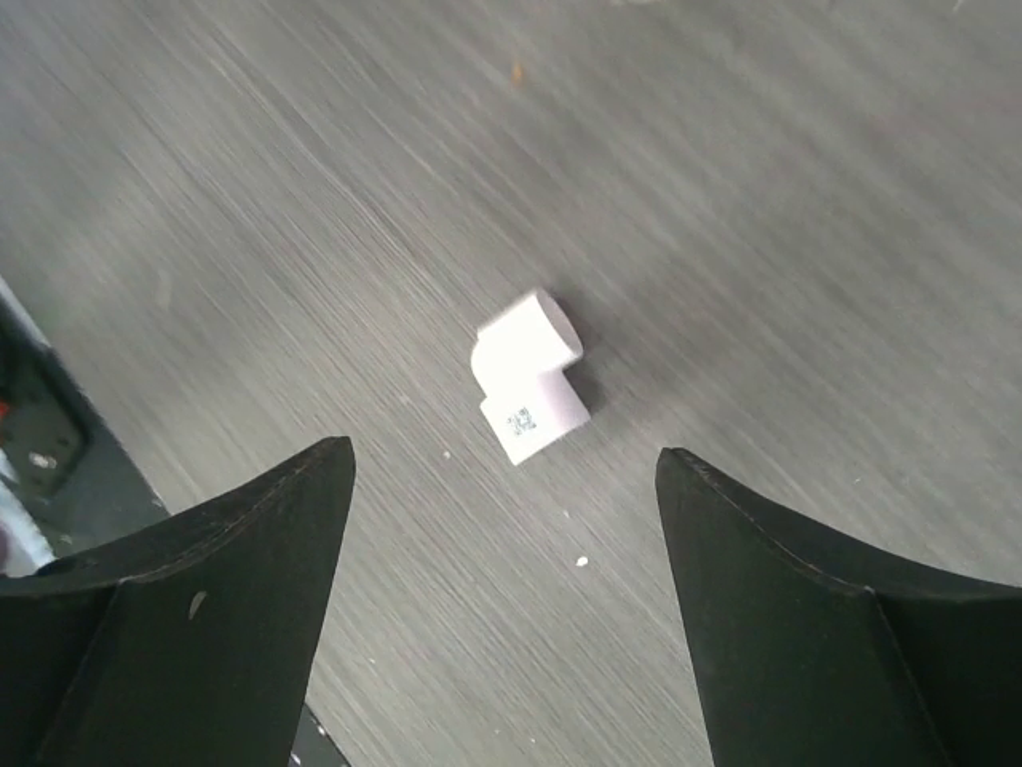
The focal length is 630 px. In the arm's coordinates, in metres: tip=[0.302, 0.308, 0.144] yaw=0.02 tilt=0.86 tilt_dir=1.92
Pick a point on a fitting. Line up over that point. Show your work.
Fitting: pixel (530, 376)
Going straight down, the gripper lands at: (612, 405)
Error right in the picture ≈ -0.026 m
Error up in the picture ≈ 0.014 m
Picture right, in the arm's axes = (cos(yaw), sin(yaw)) = (cos(0.02), sin(0.02)) = (1.000, 0.020)
Picture up, in the arm's axes = (-sin(yaw), cos(yaw)) = (-0.020, 1.000)
Move = error right * picture right + error up * picture up = -0.026 * (1.000, 0.020) + 0.014 * (-0.020, 1.000) = (-0.026, 0.013) m
Target = tip + move = (0.302, 0.308) + (-0.026, 0.013) = (0.276, 0.321) m
Length of the move = sqrt((-0.026)^2 + 0.013^2) = 0.029 m
Lined up already (within 0.02 m)? 0.029 >= 0.02, so no
